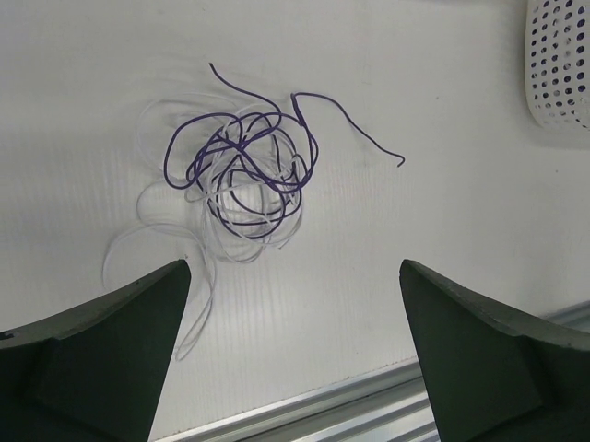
What is the depth gap between the gripper fingertips and the basket at (558, 23), along the approach direction only?
A) 29 cm
B) 44 cm
-> A
Which way should the end effector shift to line up with the basket at (558, 23), left or right?
A) left
B) right
-> B
